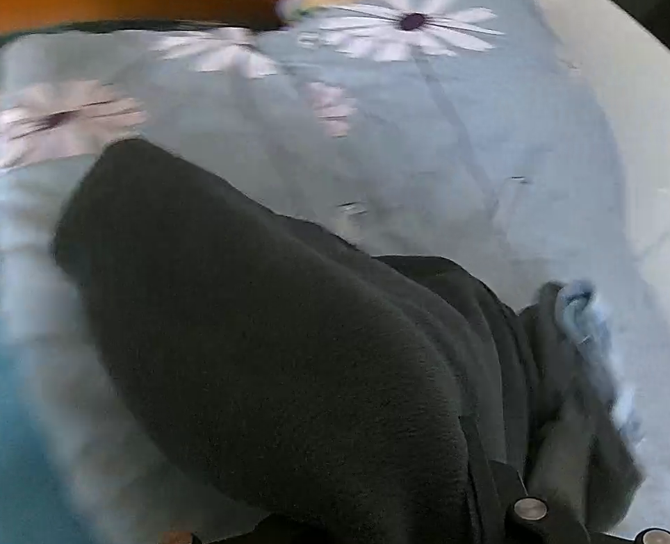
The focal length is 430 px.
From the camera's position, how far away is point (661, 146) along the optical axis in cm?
90.9

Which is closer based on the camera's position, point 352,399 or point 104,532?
point 352,399

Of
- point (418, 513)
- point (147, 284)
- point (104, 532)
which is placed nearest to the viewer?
point (418, 513)

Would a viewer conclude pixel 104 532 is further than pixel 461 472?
Yes

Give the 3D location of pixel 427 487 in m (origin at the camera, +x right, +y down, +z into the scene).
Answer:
(0.019, 0.047, 0.084)

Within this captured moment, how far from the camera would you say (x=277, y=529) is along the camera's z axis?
78mm

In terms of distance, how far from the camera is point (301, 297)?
0.105 m

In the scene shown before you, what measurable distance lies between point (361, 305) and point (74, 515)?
0.203 m

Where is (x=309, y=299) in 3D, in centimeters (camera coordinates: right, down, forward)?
(-0.6, 0.7, 10.4)

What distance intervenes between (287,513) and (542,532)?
2.15 inches

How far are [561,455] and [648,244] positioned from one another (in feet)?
3.797

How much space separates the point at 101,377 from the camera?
21.9cm

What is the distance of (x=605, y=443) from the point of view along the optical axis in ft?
0.622

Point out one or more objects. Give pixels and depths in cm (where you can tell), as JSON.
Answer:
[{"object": "folded grey daisy-print quilt", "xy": [414, 135]}, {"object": "dark grey fleece garment", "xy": [289, 343], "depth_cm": 10.0}]

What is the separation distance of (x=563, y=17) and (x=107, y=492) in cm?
137.6

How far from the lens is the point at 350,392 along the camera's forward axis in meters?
0.093

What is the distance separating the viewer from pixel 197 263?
0.378ft

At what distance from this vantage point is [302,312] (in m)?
0.103
